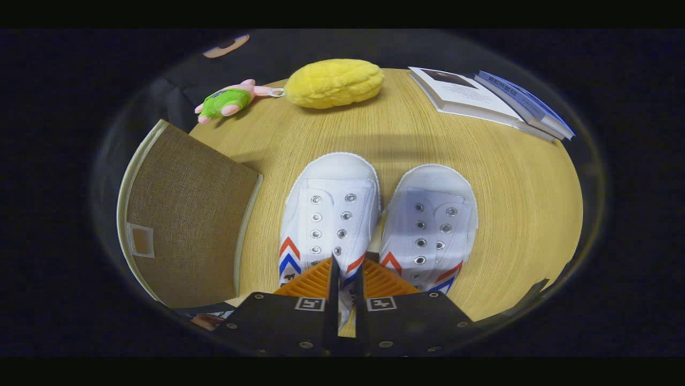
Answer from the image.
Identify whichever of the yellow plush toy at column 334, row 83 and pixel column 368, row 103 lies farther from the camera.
Pixel column 368, row 103.
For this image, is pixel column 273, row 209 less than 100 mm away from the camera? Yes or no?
No.
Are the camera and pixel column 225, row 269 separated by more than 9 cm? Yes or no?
Yes.
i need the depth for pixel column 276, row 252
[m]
0.190 m.
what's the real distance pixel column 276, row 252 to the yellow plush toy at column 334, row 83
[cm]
25.1 cm.
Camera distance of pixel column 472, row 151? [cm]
17.6 cm.
